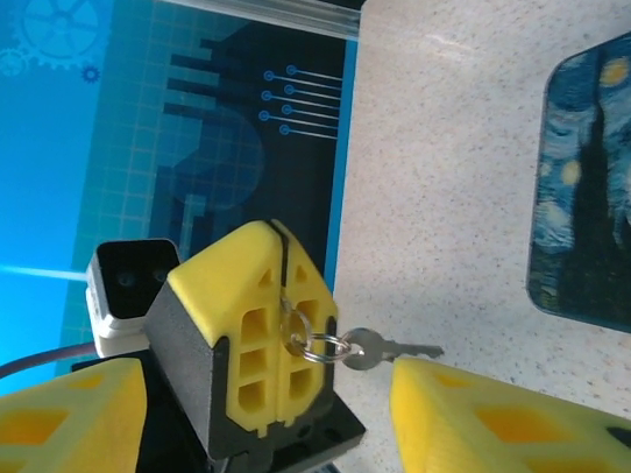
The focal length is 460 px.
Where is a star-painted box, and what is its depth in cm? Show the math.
Position in the image: (585, 173)
Edges: (578, 54), (578, 319)
Apparent size = 319 − 54 = 265 px
True size ≈ 12.7 cm
Depth = focal length × true size ÷ apparent size = 460 × 12.7 ÷ 265 = 22.0 cm
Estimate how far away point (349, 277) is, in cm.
65.3
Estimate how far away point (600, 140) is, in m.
0.203
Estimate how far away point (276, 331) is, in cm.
14.3
